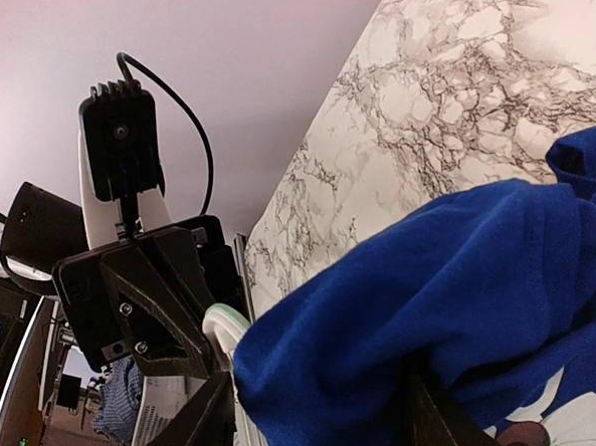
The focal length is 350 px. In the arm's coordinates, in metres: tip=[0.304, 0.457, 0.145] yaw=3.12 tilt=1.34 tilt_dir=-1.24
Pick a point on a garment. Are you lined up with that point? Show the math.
Garment: pixel (510, 278)
Going straight down, the gripper lands at: (516, 390)
Offset right in the picture ≈ 0.055 m
Offset up in the picture ≈ 0.018 m
Picture right, in the arm's axes = (cos(yaw), sin(yaw)) = (cos(3.12), sin(3.12)) = (-1.000, 0.022)
Picture up, in the arm's axes = (-sin(yaw), cos(yaw)) = (-0.022, -1.000)
Move = offset right * picture right + offset up * picture up = 0.055 * (-1.000, 0.022) + 0.018 * (-0.022, -1.000) = (-0.055, -0.017) m
Target = tip + move = (0.304, 0.457) + (-0.055, -0.017) = (0.249, 0.440) m
Distance to move = sqrt((-0.055)^2 + (-0.017)^2) = 0.058 m
Lined up (within 0.02 m)? 0.058 >= 0.02, so no
